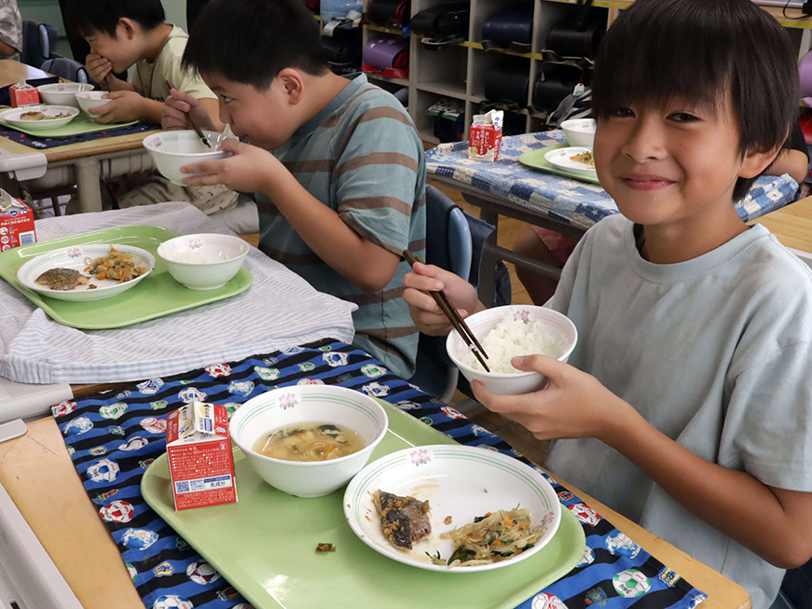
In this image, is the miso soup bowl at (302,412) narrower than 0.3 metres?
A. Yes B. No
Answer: A
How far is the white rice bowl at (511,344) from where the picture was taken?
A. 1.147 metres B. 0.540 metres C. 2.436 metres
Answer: A
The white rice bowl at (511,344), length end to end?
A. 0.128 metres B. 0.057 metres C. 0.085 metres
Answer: A
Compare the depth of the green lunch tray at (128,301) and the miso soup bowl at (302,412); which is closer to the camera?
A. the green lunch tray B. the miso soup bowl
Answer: B
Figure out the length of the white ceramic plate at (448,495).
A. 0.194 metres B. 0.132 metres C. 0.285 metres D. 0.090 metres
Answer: A
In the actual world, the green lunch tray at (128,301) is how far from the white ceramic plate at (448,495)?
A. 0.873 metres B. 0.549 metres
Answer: B
